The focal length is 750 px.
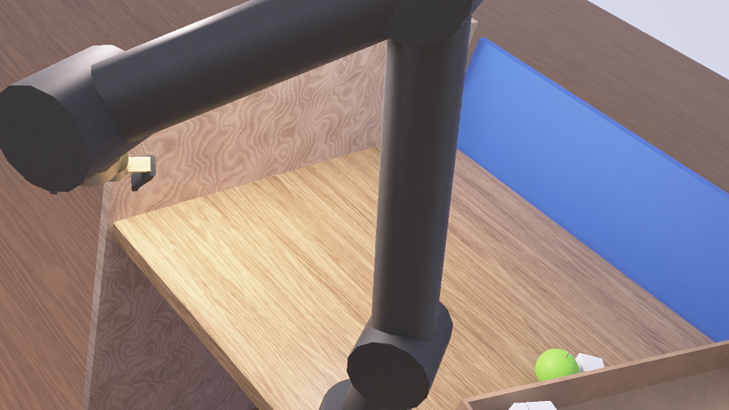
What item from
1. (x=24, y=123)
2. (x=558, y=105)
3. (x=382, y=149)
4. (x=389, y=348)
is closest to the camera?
(x=24, y=123)

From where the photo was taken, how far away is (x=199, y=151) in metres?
1.18

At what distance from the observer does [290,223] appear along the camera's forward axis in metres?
1.26

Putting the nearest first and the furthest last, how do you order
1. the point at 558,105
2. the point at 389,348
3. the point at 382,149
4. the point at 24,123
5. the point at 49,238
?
1. the point at 24,123
2. the point at 382,149
3. the point at 389,348
4. the point at 558,105
5. the point at 49,238

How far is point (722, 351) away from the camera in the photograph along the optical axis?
1222mm

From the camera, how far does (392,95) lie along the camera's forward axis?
0.68 meters

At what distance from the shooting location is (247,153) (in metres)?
1.27

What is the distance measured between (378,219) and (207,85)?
23.3 centimetres

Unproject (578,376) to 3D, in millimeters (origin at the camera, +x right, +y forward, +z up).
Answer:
(299, 1050, -240)

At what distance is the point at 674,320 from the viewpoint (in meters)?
1.35

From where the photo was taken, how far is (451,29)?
61.3 cm

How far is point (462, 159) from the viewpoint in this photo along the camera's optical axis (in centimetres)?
159.5

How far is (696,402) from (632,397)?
0.12 meters

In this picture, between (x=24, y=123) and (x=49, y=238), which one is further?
(x=49, y=238)

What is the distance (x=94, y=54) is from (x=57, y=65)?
0.03m

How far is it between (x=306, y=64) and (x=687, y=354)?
0.84 m

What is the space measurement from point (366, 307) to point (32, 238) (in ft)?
4.50

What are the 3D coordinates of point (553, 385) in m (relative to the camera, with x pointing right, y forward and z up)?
(0.260, 1.031, -0.248)

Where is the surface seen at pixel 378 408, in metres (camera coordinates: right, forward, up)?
(0.017, 0.880, -0.239)

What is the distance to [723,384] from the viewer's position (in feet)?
4.07

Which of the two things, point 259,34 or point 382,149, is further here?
point 382,149

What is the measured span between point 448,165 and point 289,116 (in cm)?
61.3

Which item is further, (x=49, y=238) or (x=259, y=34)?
(x=49, y=238)
